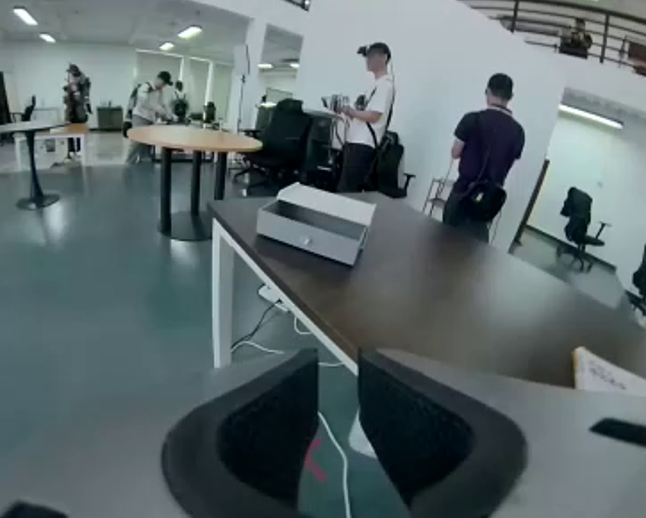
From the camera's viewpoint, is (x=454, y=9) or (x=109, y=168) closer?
(x=454, y=9)

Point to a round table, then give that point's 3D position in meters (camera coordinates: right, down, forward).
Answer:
[193,140], at (-0.826, -0.732, 1.513)

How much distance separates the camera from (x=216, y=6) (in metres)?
2.461

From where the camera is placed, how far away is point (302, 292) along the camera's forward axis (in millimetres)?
478

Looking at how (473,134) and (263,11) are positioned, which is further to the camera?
(263,11)

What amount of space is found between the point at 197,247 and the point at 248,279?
0.522 m

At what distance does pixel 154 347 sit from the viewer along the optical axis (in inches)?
44.45

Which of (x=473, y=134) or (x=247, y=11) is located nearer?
(x=473, y=134)

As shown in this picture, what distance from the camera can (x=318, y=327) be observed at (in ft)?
1.433

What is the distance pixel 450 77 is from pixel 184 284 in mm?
2943

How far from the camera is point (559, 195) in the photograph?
3179 mm

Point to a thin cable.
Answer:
(347, 495)

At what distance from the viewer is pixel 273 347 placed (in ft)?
4.206

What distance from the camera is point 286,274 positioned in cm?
51.5

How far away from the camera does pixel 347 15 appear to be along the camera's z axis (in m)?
2.601

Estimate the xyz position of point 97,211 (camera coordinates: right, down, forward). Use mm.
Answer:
(-1997, -364, 1977)

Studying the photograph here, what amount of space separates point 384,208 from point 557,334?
0.681 meters

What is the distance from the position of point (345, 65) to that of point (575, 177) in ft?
12.174

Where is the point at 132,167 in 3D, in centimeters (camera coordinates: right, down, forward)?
(-255.9, -116.5, 306.8)
